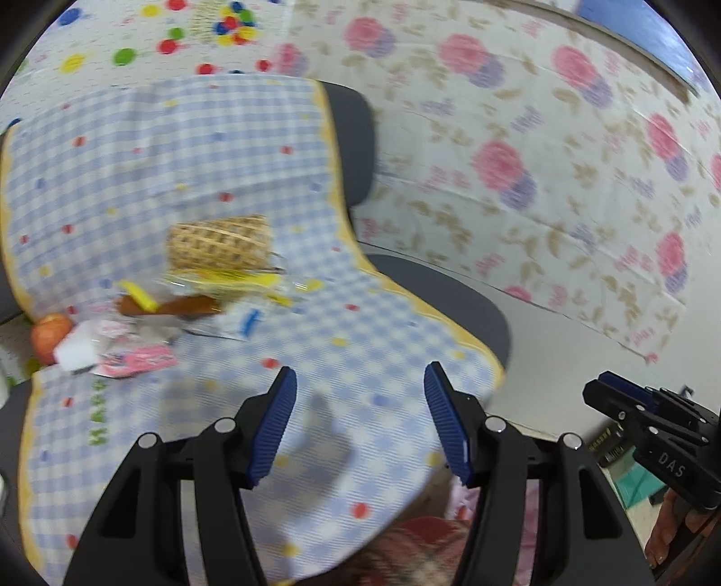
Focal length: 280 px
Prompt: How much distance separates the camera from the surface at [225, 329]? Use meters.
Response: 0.272 meters

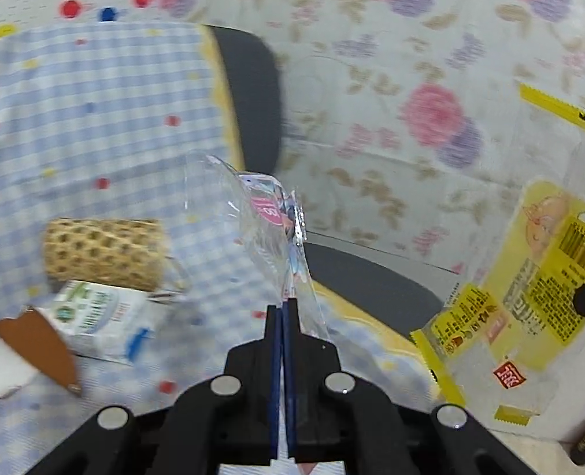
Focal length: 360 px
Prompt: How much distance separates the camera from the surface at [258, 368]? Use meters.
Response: 0.088 meters

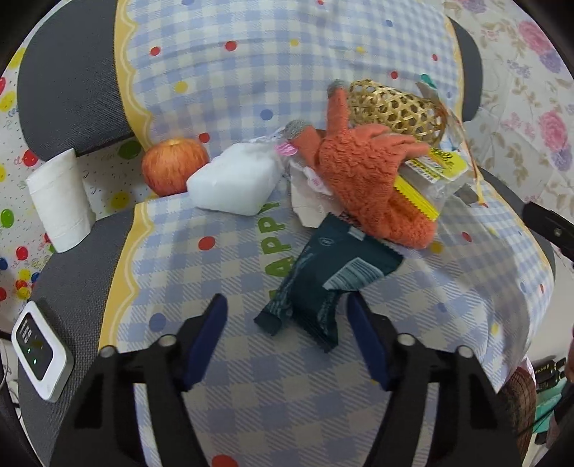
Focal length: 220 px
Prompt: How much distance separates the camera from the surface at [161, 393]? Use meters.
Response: 0.046 meters

